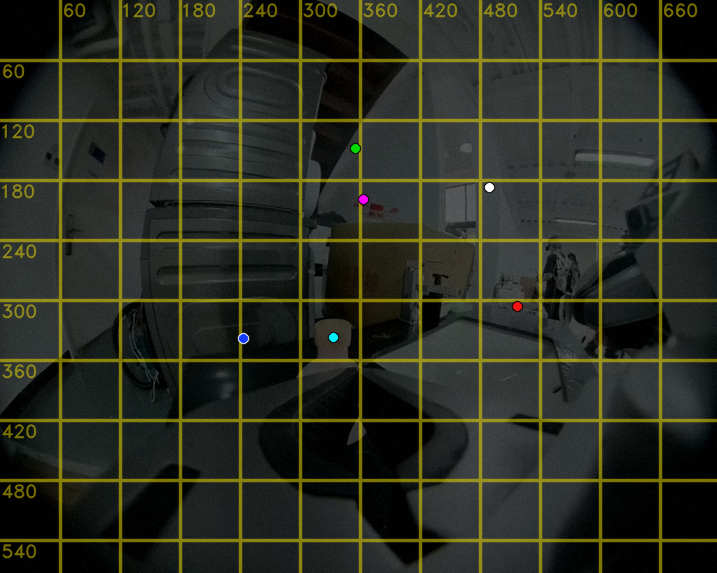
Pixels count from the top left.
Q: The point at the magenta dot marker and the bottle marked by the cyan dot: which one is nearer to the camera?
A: The bottle marked by the cyan dot.
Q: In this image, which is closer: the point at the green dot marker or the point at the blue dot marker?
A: The point at the blue dot marker.
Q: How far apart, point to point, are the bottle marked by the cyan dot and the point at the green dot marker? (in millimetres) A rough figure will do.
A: About 2041 millimeters.
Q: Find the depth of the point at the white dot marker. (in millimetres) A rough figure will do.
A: About 1289 millimeters.
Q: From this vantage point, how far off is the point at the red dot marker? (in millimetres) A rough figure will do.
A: About 1120 millimeters.
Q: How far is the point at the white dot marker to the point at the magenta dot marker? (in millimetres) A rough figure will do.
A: About 1266 millimeters.
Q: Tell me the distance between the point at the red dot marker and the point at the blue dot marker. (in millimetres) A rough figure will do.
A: About 1814 millimeters.
